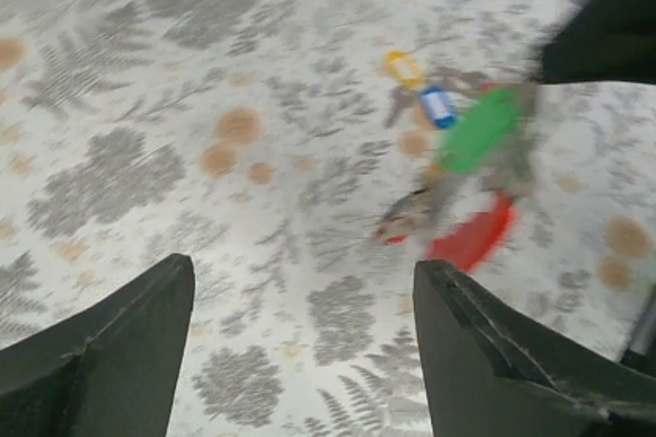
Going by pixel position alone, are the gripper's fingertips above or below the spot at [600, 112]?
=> Below.
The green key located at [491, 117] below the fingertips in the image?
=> No.
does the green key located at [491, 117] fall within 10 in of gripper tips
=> Yes.
